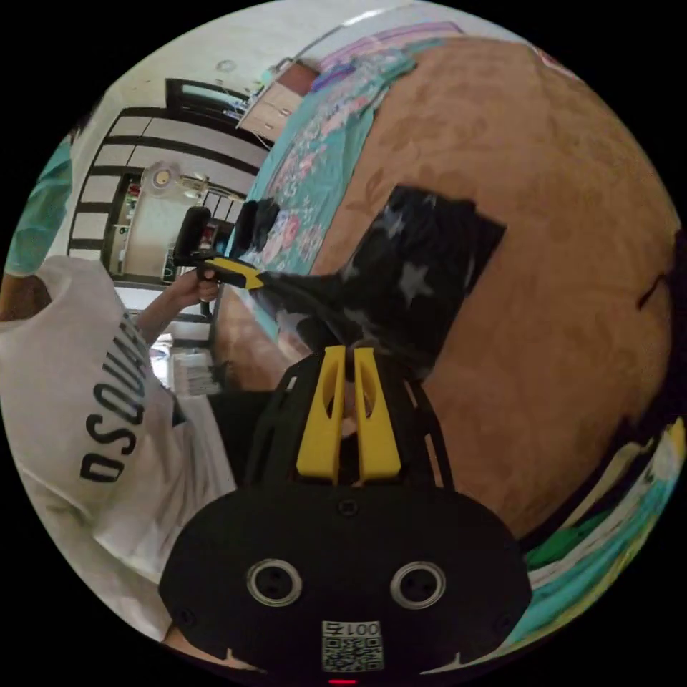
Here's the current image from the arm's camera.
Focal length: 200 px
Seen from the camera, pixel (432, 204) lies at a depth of 0.251 metres.
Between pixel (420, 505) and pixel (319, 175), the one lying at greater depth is pixel (319, 175).
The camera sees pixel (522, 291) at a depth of 0.182 metres.
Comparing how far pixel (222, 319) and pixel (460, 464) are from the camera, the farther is pixel (222, 319).
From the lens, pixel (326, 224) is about 0.420 metres away.
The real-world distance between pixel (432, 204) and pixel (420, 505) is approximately 0.363 metres.
